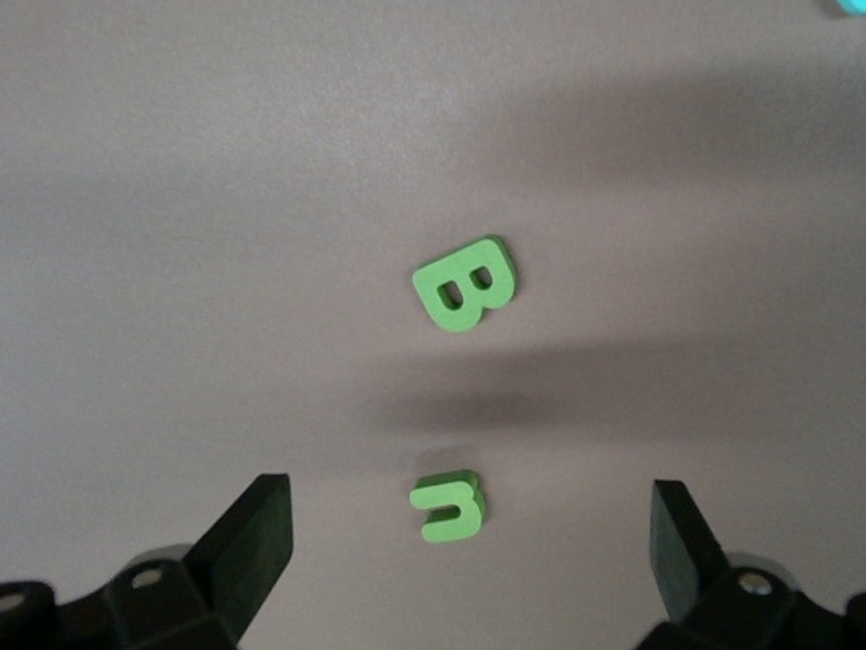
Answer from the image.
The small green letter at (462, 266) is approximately 2.2 cm in width.
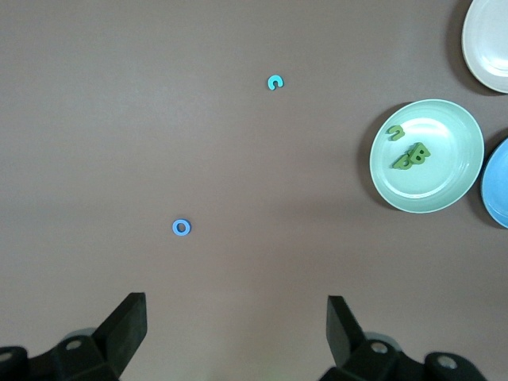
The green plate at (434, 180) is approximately 19.3 cm in width.
